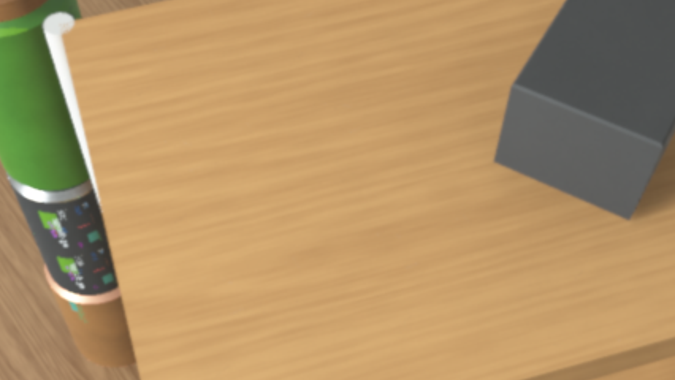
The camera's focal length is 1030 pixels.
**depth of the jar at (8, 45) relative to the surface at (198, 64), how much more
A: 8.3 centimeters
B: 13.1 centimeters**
B

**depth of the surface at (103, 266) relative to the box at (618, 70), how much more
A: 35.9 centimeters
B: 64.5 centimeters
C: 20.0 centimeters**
A

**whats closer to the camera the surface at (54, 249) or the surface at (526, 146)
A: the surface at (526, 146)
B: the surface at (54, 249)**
A

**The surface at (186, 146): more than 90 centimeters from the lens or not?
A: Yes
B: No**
B

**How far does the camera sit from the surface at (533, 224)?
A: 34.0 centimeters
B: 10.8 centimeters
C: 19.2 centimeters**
A

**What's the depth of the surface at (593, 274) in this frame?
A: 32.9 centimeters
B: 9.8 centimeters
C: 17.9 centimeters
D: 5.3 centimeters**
A

